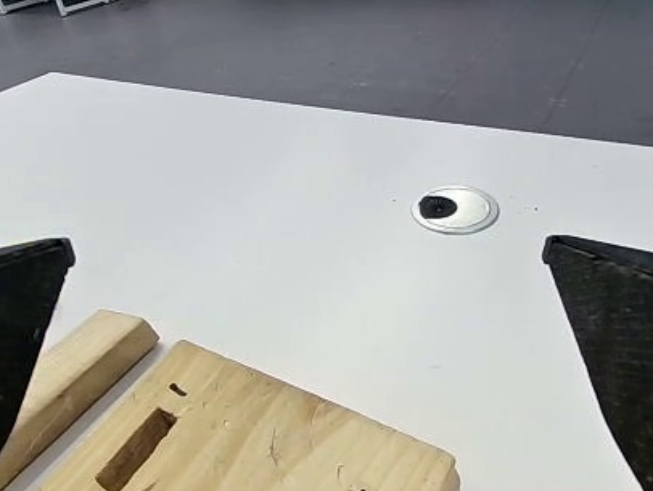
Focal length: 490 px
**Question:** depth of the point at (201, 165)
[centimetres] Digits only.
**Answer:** 44.4

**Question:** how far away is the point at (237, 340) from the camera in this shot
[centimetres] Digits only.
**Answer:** 27.1

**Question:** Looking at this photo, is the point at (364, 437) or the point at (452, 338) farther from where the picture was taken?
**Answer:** point at (452, 338)

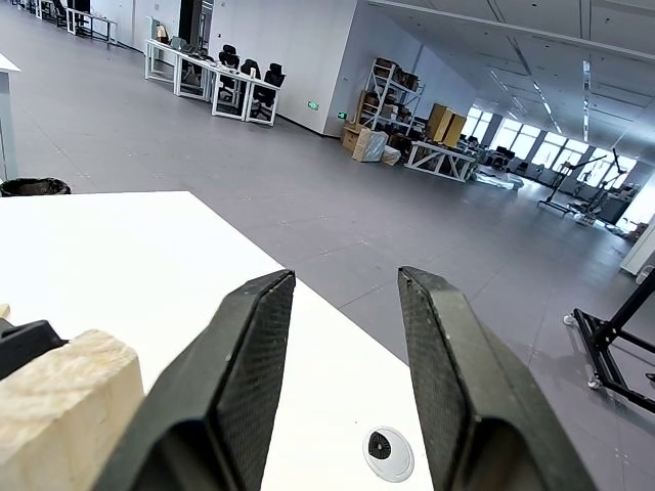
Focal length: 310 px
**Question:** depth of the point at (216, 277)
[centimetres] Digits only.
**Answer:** 51.1

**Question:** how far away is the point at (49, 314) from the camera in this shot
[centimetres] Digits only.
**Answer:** 36.2

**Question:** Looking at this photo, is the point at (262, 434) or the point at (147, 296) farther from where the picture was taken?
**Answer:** point at (147, 296)

